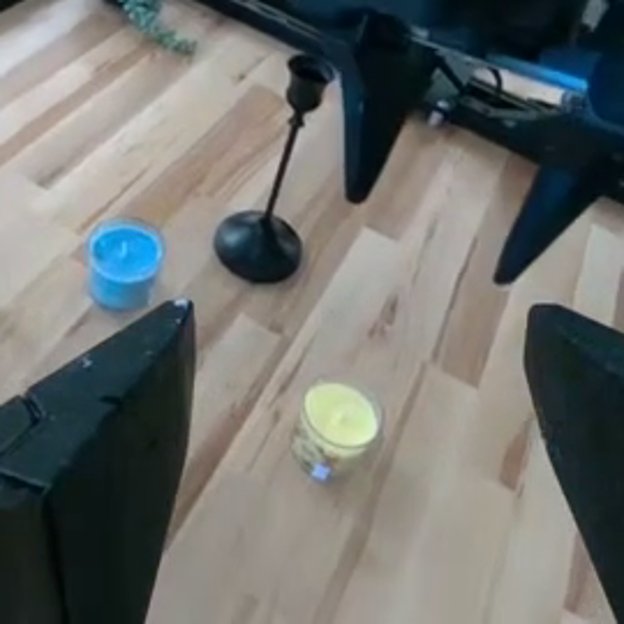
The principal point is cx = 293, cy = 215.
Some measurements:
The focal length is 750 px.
> With the camera at the origin and axes x right, y down, z forward, what are the coordinates of the cup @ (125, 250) in m?
(-0.113, 0.024, 0.515)
